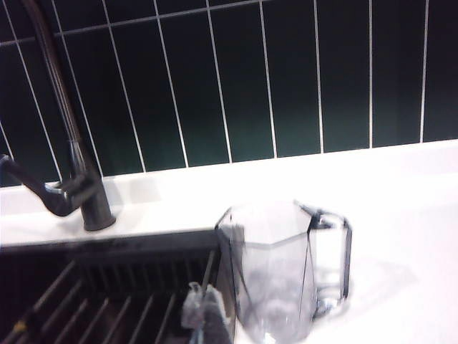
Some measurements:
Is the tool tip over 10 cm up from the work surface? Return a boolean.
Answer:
true
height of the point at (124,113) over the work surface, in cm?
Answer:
approx. 16.3 cm
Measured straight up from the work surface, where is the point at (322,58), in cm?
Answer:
approx. 20.7 cm
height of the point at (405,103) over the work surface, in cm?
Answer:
approx. 12.4 cm
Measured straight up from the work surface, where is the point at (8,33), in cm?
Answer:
approx. 31.2 cm
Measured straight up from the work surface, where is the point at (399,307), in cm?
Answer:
approx. 0.0 cm
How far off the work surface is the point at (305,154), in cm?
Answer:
approx. 5.7 cm
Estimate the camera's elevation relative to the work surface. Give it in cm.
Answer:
approx. 23.2 cm
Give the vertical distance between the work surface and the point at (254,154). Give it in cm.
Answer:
approx. 6.7 cm
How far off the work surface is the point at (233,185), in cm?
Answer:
approx. 2.1 cm
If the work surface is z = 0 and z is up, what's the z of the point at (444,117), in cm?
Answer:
approx. 9.4 cm
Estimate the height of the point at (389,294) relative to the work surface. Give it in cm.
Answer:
approx. 0.0 cm
